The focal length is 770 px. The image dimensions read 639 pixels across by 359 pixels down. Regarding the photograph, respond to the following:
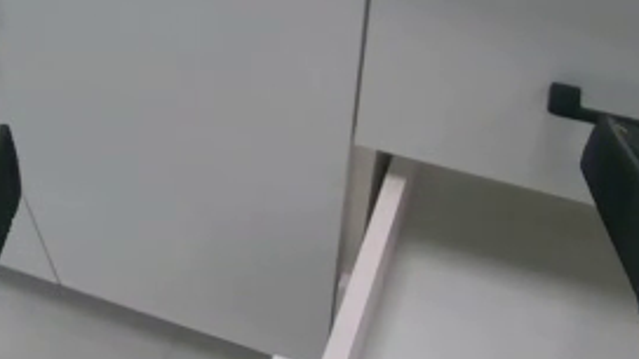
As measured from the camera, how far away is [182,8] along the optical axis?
59.0 cm

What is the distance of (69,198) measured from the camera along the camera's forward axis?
2.764 feet

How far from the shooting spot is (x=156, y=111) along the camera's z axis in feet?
2.265

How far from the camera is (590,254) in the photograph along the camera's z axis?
0.803 metres

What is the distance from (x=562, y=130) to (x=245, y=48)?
0.241 m

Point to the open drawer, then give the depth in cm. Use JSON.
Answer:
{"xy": [510, 336], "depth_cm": 74.1}

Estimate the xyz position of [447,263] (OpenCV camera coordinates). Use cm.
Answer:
(12.1, 8.2, 78.6)

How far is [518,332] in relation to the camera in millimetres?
745

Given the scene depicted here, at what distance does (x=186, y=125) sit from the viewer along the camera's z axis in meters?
0.693

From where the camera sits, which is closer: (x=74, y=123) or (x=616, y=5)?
(x=616, y=5)

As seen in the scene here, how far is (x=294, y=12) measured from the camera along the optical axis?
562mm

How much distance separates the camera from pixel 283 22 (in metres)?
0.574

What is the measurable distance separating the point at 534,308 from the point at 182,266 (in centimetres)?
38.0

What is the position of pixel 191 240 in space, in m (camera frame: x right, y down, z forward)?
(-0.142, 0.064, 0.834)

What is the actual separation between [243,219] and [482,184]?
259 mm

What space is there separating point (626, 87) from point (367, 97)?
18.0cm

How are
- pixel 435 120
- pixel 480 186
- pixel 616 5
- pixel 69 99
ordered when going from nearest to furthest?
pixel 616 5 → pixel 435 120 → pixel 69 99 → pixel 480 186

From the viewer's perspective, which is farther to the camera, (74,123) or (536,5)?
(74,123)
